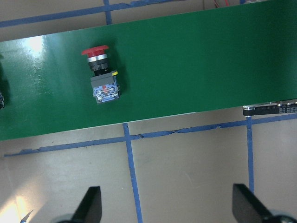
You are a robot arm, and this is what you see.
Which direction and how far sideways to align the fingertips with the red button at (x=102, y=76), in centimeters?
Left by 8.1 cm
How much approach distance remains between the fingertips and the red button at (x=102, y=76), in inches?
6.5 in
